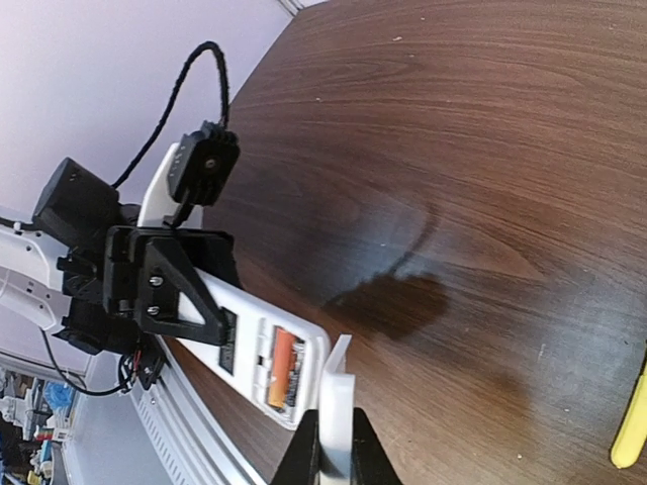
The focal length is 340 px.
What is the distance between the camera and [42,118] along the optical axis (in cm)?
44.5

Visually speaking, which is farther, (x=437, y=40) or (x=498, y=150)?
(x=437, y=40)

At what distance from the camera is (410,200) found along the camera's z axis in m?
0.298

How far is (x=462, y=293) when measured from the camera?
23.9 centimetres

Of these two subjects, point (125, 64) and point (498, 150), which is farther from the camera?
point (125, 64)

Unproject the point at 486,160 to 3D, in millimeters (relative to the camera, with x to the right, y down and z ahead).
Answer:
(135, -68, 267)

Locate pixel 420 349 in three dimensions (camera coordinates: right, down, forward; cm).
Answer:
(6.8, 8.1, 24.2)

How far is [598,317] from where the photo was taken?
6.76 inches

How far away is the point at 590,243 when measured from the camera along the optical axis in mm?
191

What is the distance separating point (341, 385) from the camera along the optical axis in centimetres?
8.0

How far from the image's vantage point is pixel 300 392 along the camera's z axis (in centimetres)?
14.0

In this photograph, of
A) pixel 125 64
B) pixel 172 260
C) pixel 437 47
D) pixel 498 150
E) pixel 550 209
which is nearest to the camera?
pixel 172 260

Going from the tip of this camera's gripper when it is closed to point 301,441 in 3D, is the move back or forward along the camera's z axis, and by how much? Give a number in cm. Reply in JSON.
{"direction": "back", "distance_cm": 1.9}

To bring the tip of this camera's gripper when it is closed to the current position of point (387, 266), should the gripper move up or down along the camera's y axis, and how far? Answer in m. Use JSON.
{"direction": "up", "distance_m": 0.033}

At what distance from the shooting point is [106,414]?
1.618ft

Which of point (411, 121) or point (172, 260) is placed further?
point (411, 121)

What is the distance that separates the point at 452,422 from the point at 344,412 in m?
0.171

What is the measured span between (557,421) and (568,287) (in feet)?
0.295

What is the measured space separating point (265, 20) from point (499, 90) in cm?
63.2

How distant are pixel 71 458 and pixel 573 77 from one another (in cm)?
113.6

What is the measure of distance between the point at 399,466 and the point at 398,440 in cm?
2.1

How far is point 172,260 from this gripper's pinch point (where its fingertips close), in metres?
0.144

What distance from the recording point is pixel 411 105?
34.3cm

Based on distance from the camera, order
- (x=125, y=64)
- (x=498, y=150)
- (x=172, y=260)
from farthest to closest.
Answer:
(x=125, y=64) > (x=498, y=150) > (x=172, y=260)

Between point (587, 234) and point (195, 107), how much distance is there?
2.293 ft

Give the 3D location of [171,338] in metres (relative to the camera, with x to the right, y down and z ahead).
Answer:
(-0.225, 0.142, 0.445)

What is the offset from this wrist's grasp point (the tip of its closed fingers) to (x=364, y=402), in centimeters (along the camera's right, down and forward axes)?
(2.7, 7.3, 15.7)
